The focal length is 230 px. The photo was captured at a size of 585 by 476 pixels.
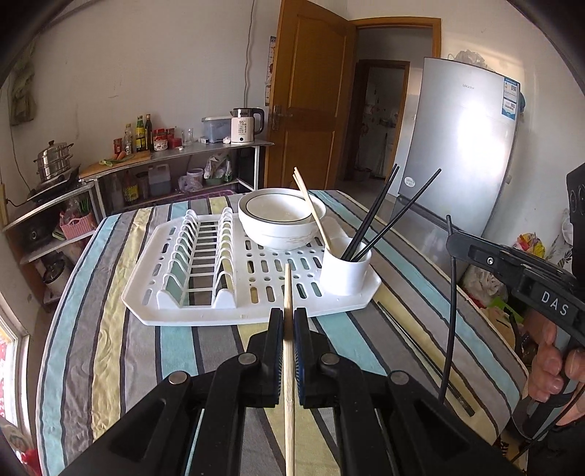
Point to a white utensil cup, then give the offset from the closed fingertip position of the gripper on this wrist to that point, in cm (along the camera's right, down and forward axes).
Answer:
(346, 271), offset (7.5, -1.5, 16.4)

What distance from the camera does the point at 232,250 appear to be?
372mm

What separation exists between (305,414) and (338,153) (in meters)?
2.054

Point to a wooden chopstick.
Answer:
(287,289)

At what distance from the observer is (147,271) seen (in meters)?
0.315

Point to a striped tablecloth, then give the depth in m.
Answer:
[110,329], 0.227 m

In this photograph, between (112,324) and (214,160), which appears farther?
(214,160)

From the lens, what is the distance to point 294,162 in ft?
5.425

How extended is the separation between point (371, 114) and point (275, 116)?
2.626 m

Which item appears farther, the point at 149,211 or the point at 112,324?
the point at 149,211

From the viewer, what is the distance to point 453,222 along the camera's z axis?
0.814 m

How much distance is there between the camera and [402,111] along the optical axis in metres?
2.175

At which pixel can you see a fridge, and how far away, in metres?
(464, 147), 0.651 metres

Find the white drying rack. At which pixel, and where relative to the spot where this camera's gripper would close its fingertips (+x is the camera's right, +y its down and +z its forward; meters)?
[205,309], offset (-0.109, 0.034, 0.143)

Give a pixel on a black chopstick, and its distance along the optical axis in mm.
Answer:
(402, 329), 285 mm

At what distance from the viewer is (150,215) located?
48.6cm

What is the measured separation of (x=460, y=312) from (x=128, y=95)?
75.40 inches

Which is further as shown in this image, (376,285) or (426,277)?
(426,277)

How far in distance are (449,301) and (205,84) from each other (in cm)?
182.5

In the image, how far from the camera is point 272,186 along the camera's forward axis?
5.453 ft

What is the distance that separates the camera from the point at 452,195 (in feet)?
2.564

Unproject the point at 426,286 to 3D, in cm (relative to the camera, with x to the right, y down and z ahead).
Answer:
(25.8, 5.8, 36.8)

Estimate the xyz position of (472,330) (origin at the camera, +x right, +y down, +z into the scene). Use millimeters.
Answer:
(319, 129, 282)
